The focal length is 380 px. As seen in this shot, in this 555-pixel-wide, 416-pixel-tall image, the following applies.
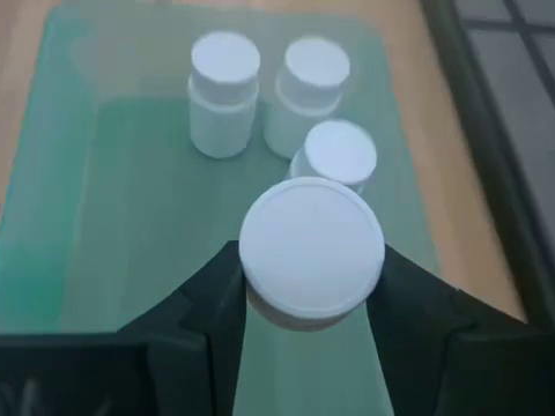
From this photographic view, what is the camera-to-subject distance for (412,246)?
229 millimetres

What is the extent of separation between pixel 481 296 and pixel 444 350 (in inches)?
7.41

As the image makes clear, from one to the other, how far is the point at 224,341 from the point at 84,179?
17.3cm

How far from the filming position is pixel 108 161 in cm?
21.8

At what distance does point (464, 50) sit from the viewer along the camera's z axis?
0.950ft

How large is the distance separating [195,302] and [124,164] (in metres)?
0.17

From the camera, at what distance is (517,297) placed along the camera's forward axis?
0.747 ft

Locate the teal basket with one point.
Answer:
(45,208)

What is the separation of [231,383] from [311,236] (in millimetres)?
39

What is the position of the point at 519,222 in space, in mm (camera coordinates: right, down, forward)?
(154, 9, 243)

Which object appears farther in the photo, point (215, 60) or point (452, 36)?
point (452, 36)

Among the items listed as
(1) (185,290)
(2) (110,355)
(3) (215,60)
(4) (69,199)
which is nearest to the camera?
(2) (110,355)

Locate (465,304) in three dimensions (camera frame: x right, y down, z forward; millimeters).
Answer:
(35, 18, 71)

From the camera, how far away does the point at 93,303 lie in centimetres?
18.5

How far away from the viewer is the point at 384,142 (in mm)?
258

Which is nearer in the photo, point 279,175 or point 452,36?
point 279,175

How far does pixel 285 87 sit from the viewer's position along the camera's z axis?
19.2cm

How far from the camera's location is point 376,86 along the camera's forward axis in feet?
0.90
